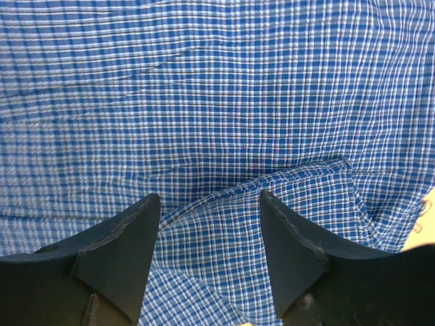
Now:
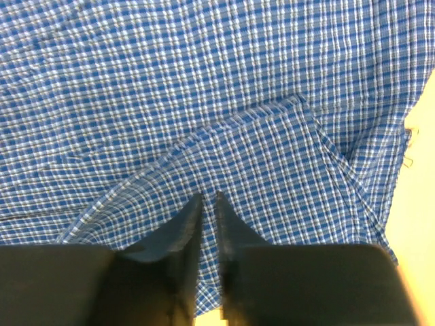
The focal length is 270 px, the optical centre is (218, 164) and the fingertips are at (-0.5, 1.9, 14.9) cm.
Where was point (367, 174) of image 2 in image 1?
[386, 235]
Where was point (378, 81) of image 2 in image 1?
[409, 158]
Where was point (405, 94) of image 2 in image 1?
[430, 176]
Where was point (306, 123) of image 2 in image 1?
[347, 186]
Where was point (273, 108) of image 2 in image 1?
[324, 168]
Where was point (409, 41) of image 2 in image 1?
out of view
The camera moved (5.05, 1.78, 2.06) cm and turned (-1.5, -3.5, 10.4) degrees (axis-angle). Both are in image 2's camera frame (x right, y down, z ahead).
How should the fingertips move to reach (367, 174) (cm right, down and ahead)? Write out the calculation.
Match in image 1: (386, 235)
Lens distortion: small
Corrected for the turn = (386, 235) rotated by (1.5, 3.5, -10.4) degrees = (419, 196)
Parallax in x = 419 - 367 = 52 px
Pixels from centre = 419 - 218 = 201 px
Depth = (focal length * move right - pixels from centre * move ahead) / parallax = (270 * 5.05 - 201 * 2.06) / 52 = (1363.5 - 414.06) / 52 = 949.44 / 52 = 18.3 cm
Right of the camera = (x - centre x) * depth / focal length = (367 - 218) * 18.3 / 270 = 10.1 cm
Down from the camera = (y - centre y) * depth / focal length = (174 - 164) * 18.3 / 270 = 0.7 cm
Offset = (right, down, depth) - fingertips = (10.1, 0.7, 18.3) - (-0.5, 1.9, 14.9) = (10.6, -1.2, 3.4) cm
Between the fingers? no
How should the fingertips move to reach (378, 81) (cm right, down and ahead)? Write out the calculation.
Match in image 1: (409, 158)
Lens distortion: small
Corrected for the turn = (409, 158) rotated by (1.5, 3.5, -10.4) degrees = (430, 113)
Parallax in x = 430 - 378 = 52 px
Pixels from centre = 430 - 218 = 212 px
Depth = (focal length * move right - pixels from centre * move ahead) / parallax = (270 * 5.05 - 212 * 2.06) / 52 = (1363.5 - 436.72) / 52 = 926.78 / 52 = 17.8 cm
Right of the camera ~ 10.7 cm
Down from the camera ~ -5.6 cm
Offset = (right, down, depth) - fingertips = (10.7, -5.6, 17.8) - (-0.5, 1.9, 14.9) = (11.2, -7.5, 2.9) cm
Between the fingers? no
